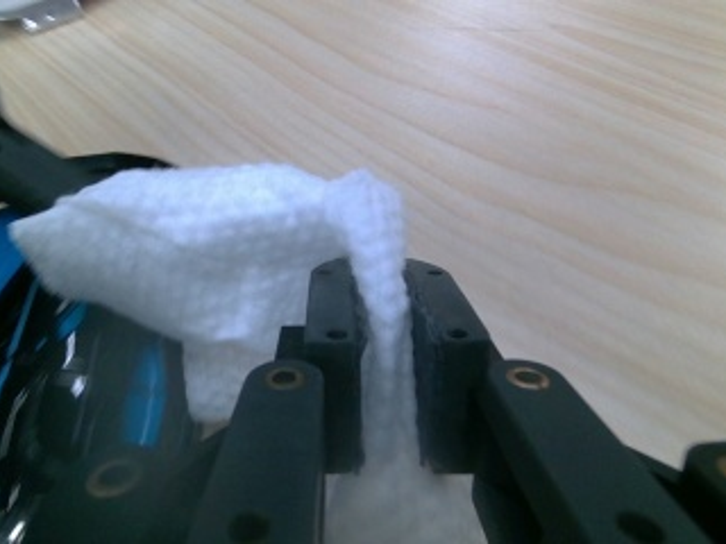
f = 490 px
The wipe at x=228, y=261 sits 9 centimetres from the camera.
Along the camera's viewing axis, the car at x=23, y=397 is 10 centimetres out.
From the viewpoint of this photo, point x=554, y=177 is 15 centimetres away.
